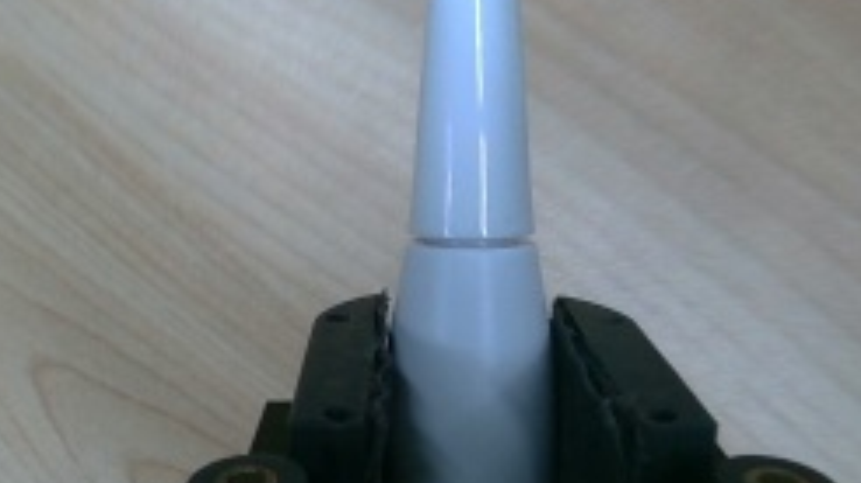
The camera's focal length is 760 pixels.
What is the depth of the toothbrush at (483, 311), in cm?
8.8
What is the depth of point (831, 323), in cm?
14.1
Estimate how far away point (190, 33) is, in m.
0.158
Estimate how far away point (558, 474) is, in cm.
9.4
